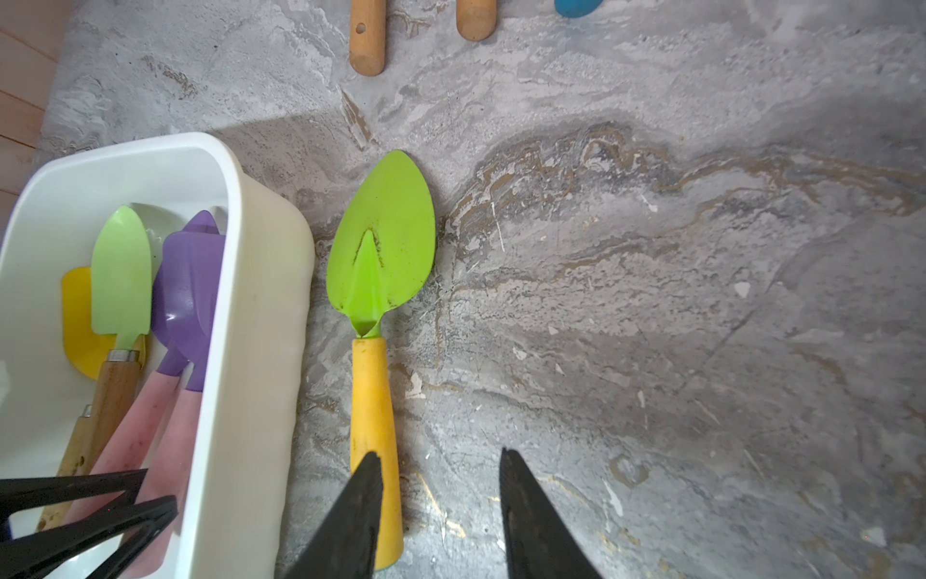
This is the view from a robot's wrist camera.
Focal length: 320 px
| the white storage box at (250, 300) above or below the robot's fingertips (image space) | above |
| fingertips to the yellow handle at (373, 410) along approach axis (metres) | 0.053 |
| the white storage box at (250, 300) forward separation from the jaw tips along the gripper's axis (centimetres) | 7.0 |
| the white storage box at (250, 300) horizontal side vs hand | left |
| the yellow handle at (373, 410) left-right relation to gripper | left |
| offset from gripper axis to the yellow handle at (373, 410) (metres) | 0.036 to the left; 0.034 down |
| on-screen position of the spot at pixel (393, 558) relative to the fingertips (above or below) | below |
